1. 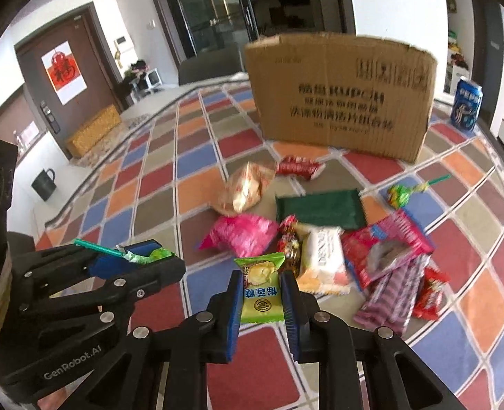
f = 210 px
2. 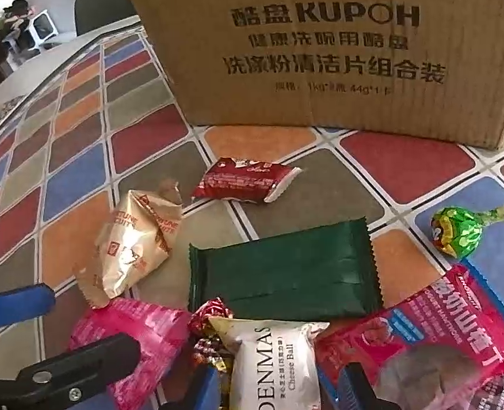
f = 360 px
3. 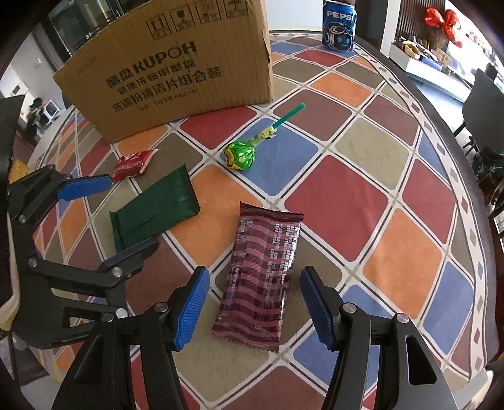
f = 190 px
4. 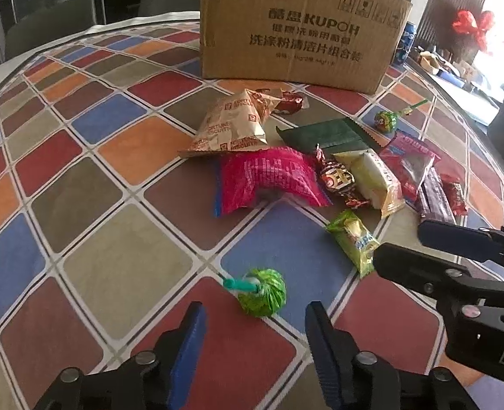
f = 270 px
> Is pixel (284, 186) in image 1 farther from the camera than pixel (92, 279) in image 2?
Yes
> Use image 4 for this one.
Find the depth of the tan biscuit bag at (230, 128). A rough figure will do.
About 7in
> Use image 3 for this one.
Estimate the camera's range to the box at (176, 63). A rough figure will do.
About 5in
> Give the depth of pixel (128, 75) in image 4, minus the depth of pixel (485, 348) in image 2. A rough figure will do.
8in
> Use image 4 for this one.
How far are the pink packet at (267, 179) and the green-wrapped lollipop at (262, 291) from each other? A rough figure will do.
About 3in
